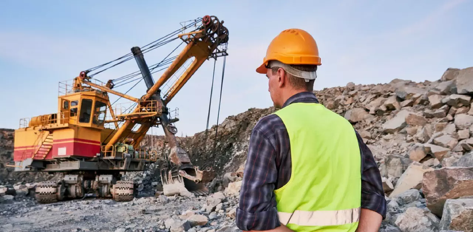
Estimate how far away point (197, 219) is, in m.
5.40
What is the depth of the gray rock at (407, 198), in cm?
442.6
